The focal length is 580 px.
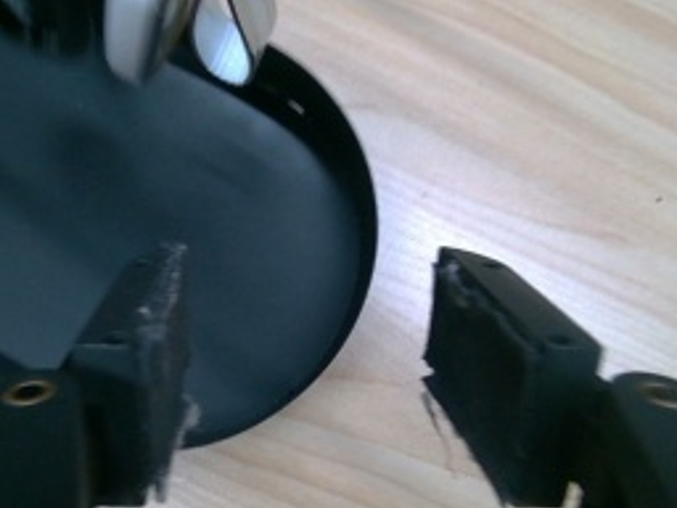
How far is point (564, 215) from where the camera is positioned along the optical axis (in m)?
0.24

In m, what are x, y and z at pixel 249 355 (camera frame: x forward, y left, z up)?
(0.209, 0.033, -0.038)

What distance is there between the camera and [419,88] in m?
0.25

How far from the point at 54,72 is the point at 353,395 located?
176 mm

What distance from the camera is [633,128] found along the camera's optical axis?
0.846 ft

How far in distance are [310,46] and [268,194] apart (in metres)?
0.07

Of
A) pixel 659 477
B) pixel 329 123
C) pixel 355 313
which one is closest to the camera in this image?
pixel 659 477

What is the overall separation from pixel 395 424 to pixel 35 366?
134 mm

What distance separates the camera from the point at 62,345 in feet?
0.66

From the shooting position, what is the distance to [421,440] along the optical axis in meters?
0.21

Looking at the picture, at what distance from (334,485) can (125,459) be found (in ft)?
0.48

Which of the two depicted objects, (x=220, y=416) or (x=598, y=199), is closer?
(x=220, y=416)

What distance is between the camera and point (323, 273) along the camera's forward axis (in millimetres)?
221

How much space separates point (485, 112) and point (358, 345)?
0.367 feet

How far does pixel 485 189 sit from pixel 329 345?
9.1 cm

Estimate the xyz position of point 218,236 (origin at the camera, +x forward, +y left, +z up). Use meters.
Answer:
(0.218, 0.046, 0.007)

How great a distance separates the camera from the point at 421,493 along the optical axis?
20.9cm

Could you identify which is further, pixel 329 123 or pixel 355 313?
pixel 329 123

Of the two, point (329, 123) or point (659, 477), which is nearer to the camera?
point (659, 477)

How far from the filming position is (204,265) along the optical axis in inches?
8.47

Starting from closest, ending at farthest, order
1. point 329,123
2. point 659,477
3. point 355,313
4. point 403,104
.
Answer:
point 659,477 < point 355,313 < point 329,123 < point 403,104

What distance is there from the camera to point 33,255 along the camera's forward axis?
20.7cm

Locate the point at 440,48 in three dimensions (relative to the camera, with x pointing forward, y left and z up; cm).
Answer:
(25.5, -4.3, 8.7)
